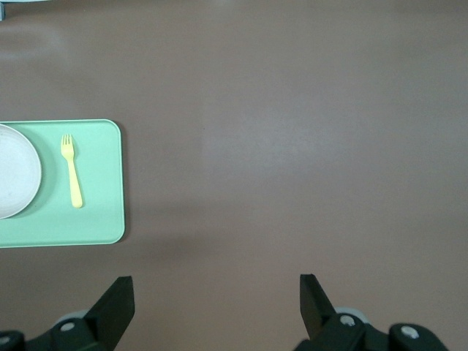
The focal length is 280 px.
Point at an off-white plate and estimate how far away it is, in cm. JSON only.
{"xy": [20, 162], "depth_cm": 59.8}
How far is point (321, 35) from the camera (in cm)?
61.2
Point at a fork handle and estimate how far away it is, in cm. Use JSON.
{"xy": [77, 200], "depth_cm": 60.6}
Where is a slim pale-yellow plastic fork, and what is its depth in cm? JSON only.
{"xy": [67, 150], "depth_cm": 60.0}
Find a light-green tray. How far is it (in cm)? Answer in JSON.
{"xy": [49, 222], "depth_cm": 60.8}
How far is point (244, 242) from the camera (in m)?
0.62
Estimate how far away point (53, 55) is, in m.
0.60
